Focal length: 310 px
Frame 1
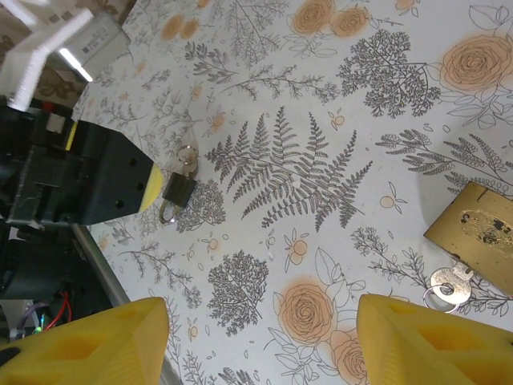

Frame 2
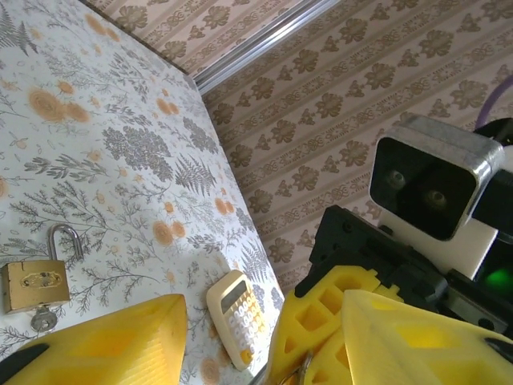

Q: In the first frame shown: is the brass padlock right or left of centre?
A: right
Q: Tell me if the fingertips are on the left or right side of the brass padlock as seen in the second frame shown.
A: right
